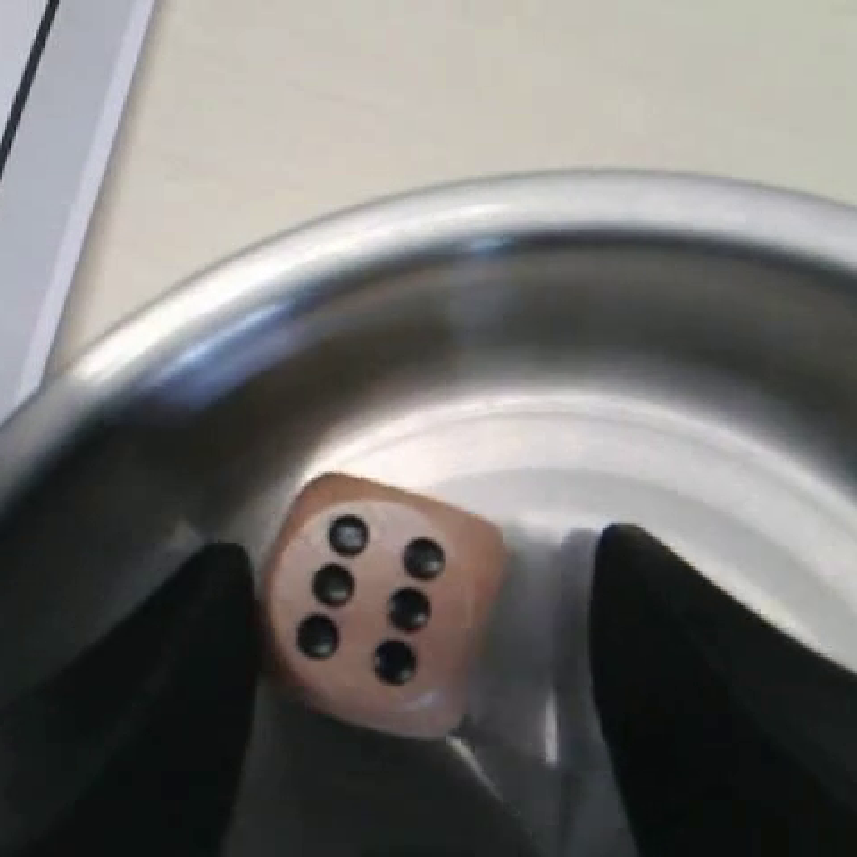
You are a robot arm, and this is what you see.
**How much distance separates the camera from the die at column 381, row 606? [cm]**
The camera is separated from the die at column 381, row 606 by 11.1 cm.

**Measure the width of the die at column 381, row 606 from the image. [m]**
Side to side, the width of the die at column 381, row 606 is about 0.028 m.

